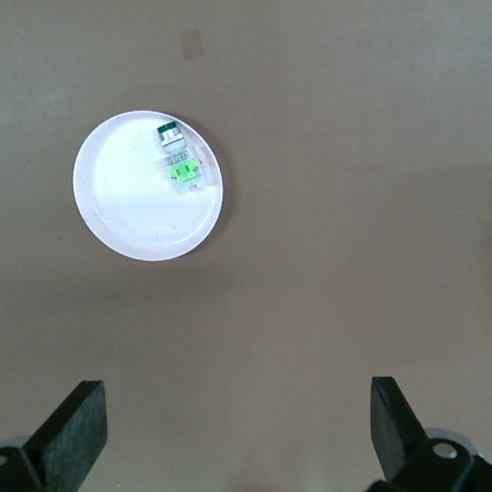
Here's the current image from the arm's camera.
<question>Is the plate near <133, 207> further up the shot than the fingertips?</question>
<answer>yes</answer>
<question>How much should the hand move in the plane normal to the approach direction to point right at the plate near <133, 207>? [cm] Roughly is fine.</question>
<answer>left 16 cm, up 4 cm</answer>
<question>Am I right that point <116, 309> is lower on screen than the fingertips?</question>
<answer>no</answer>
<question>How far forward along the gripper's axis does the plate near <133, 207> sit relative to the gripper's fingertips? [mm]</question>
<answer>412 mm</answer>
